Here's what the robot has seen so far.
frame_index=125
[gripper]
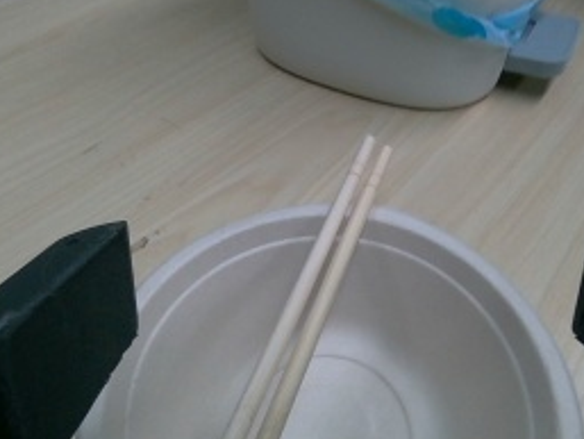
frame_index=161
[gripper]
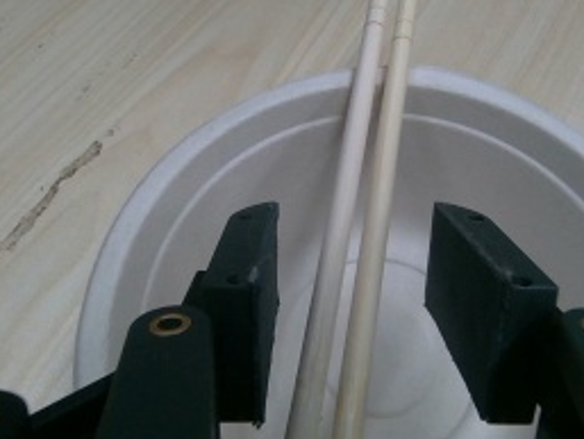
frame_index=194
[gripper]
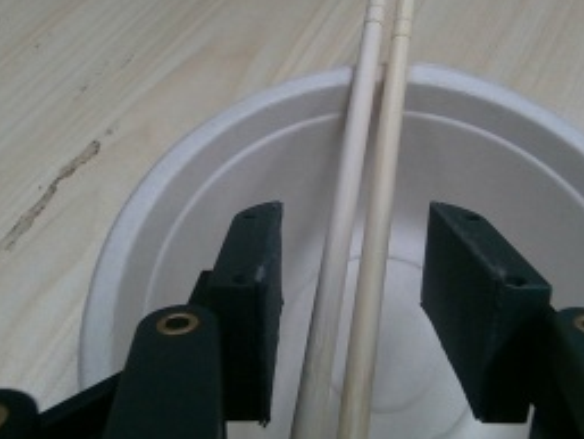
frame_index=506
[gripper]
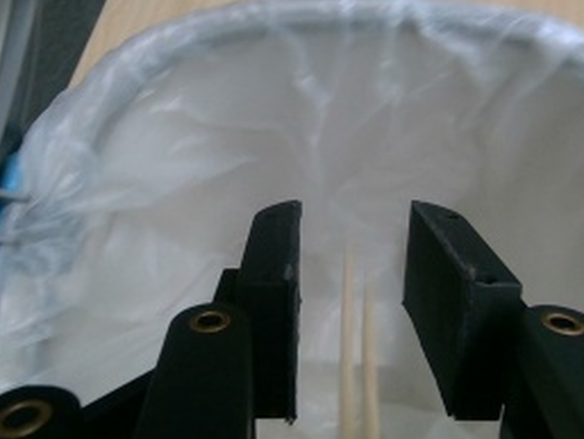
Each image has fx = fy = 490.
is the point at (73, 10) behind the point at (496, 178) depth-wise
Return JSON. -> {"estimate": true}
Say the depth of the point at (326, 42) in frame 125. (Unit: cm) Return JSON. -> {"estimate_cm": 29.2}
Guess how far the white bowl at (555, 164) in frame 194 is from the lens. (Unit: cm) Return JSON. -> {"estimate_cm": 12.4}
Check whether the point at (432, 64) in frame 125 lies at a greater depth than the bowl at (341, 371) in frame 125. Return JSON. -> {"estimate": true}
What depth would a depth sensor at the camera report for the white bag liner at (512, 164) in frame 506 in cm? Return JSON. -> {"estimate_cm": 22.3}
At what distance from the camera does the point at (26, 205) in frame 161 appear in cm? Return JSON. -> {"estimate_cm": 16.9}
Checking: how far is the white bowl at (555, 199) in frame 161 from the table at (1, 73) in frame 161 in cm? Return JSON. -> {"estimate_cm": 20.5}
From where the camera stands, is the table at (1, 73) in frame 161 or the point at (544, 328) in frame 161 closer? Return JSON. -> {"estimate": "point at (544, 328) in frame 161"}
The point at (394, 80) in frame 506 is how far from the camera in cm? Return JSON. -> {"estimate_cm": 19.4}
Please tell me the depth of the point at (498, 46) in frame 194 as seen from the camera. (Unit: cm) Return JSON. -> {"estimate_cm": 19.7}
